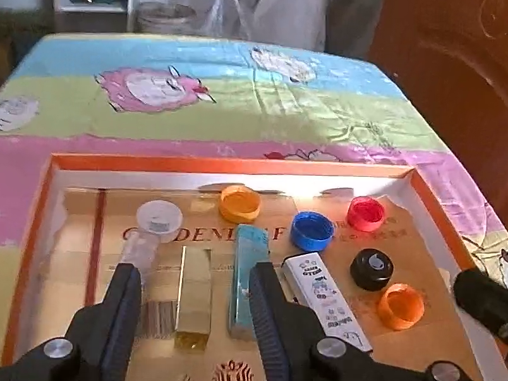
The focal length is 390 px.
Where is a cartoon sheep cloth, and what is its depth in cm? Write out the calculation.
Pixel: (133, 90)
Opposite edges: (105, 92), (204, 87)
Size in pixels = sqrt((204 - 105)^2 + (92 - 87)^2) = 99 px
Real size: about 11.3 cm
Distance from the camera = focal length * real size / size in pixels = 390 * 11.3 / 99 = 44.5 cm
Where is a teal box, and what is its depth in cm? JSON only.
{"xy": [252, 241], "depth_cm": 24.6}
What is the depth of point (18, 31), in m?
1.591
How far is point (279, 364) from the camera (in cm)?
8.0
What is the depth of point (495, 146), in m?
0.559
